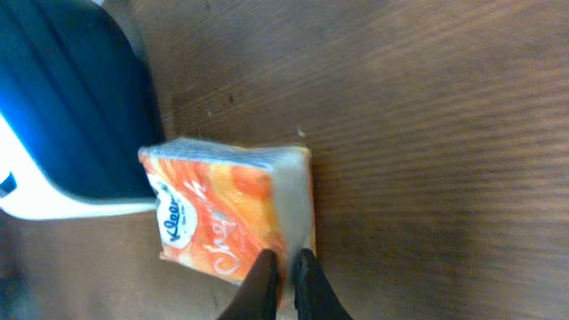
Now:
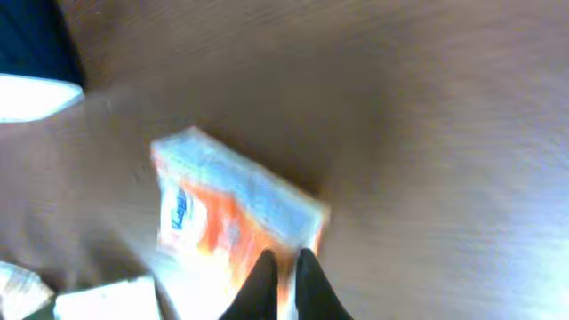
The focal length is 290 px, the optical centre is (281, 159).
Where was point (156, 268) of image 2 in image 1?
out of view
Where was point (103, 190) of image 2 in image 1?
[173, 303]
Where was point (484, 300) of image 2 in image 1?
out of view
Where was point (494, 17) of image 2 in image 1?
out of view
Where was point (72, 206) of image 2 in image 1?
[136, 305]
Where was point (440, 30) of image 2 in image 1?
out of view
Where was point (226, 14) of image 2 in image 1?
[363, 169]
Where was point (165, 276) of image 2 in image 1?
out of view
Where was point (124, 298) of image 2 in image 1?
out of view
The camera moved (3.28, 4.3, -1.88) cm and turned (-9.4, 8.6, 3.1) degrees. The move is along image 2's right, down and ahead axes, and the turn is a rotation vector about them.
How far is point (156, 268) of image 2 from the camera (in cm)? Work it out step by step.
In image 1: out of view, so can't triangulate
Depth ~ 19.1 cm
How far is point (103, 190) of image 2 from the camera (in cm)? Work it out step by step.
In image 1: (173, 303)
Lens distortion: small
Corrected for the turn = (173, 303) rotated by (9.4, -8.6, -3.1) degrees = (137, 262)
Parallax in y = 262 - 190 = 72 px
Pixels from centre = 262 - 159 = 103 px
Depth = (focal length * move down - pixels from centre * move ahead) / parallax = (290 * 4.3 - 103 * (-1.88)) / 72 = (1247 - (-193.64)) / 72 = 1440.64 / 72 = 20.0 cm
